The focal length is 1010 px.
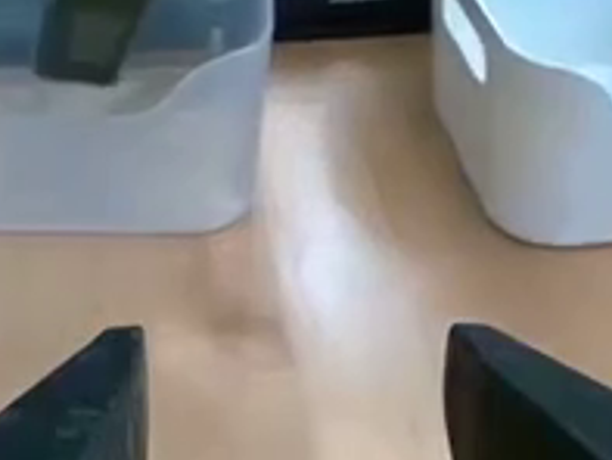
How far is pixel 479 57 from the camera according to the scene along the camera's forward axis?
0.386 meters

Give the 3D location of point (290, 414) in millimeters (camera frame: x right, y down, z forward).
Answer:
(-6, 59, 328)

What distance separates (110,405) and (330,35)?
0.462 meters

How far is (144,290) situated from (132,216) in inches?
1.34

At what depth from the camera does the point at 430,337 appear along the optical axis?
356 millimetres

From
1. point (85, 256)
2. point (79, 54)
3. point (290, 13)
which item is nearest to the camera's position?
point (79, 54)

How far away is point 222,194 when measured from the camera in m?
0.389

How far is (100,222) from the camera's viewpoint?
1.291ft

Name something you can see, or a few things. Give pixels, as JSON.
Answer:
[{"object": "clear tray", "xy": [4, 113]}]

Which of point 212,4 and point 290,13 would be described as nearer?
point 212,4

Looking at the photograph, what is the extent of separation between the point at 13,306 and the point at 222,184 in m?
0.090

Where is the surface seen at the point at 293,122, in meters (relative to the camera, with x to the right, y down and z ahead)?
(-0.007, -0.049, 0.464)

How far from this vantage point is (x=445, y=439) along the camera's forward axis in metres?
0.322

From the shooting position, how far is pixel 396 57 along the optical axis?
512 millimetres

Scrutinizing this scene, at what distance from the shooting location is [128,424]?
0.281 ft

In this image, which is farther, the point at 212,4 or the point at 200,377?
the point at 212,4

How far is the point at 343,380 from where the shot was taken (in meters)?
0.340

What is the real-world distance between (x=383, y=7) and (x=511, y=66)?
19.1 centimetres
